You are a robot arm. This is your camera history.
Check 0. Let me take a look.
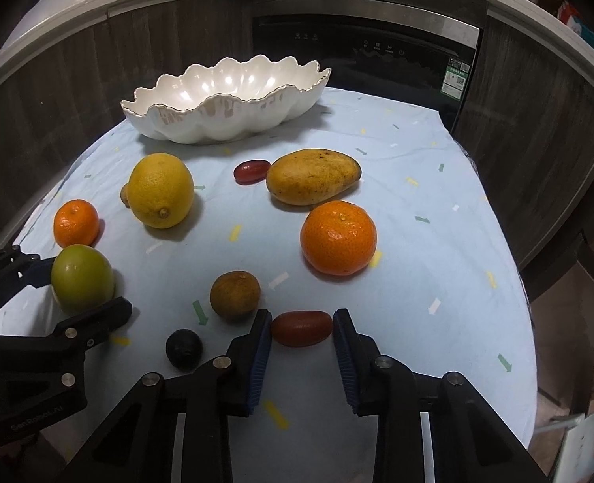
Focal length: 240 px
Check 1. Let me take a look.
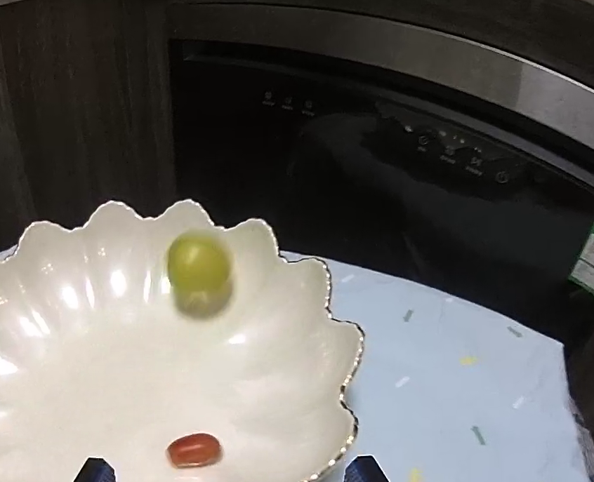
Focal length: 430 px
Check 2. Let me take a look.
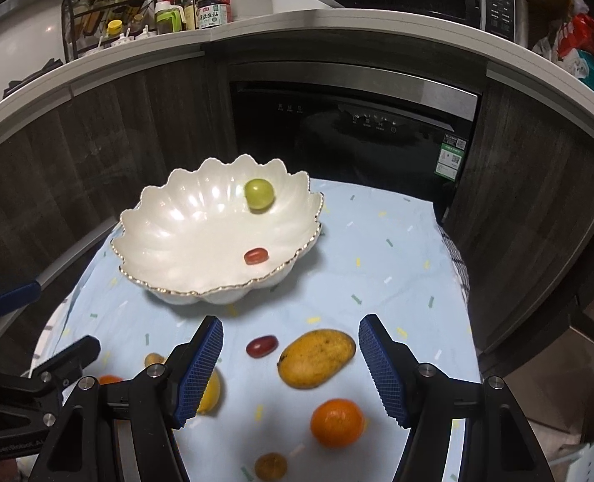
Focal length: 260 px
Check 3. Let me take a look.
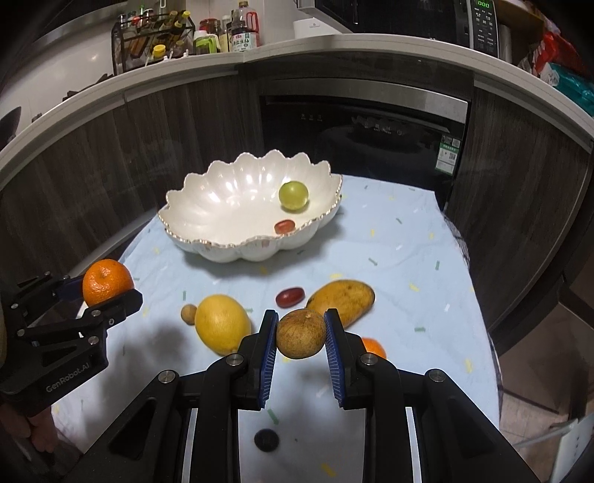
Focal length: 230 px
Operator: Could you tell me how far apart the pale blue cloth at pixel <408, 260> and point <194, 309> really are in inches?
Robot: 10.9 inches.
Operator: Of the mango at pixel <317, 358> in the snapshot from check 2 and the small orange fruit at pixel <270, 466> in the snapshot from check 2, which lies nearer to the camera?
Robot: The small orange fruit.
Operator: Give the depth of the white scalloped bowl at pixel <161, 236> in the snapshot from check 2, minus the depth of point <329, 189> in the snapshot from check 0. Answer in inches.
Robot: 7.0 inches.
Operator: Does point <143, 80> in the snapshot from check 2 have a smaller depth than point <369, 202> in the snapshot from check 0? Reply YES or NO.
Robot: NO.
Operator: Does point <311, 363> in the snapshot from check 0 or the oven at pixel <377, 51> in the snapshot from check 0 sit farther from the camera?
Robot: The oven at pixel <377, 51> in the snapshot from check 0.
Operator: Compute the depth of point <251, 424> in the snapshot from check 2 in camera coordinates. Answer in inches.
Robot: 7.2 inches.
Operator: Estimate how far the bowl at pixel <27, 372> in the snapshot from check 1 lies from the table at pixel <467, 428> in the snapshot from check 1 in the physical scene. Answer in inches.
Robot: 12.2 inches.
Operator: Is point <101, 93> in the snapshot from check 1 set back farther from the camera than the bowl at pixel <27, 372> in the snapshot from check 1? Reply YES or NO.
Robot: YES.
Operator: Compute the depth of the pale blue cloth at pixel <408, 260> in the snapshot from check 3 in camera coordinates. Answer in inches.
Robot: 11.3 inches.
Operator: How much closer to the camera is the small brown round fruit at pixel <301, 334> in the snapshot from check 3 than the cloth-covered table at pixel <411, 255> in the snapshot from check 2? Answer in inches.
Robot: 9.2 inches.
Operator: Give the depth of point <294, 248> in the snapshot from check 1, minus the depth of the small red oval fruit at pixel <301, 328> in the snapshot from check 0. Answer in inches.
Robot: 18.5 inches.
